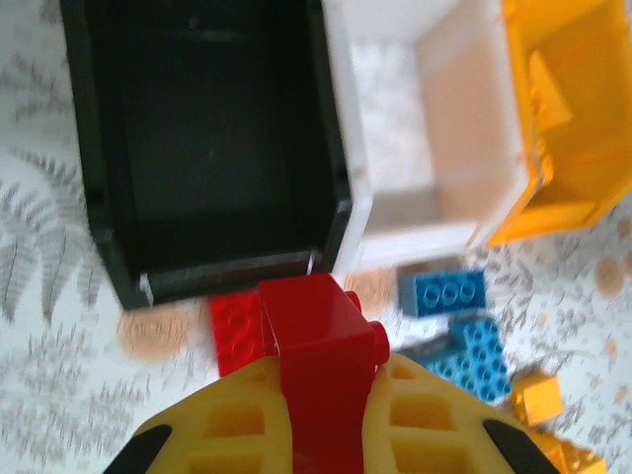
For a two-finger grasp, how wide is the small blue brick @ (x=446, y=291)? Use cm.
About 3.0 centimeters, judging by the image.
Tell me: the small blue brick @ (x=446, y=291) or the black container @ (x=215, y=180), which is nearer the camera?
It looks like the black container is nearer.
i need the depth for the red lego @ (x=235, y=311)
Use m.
0.233 meters, roughly.
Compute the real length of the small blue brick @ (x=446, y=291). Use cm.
I'd put the small blue brick @ (x=446, y=291) at 6.8 centimeters.
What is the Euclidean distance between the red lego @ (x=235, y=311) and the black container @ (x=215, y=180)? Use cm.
roughly 8.5 centimeters
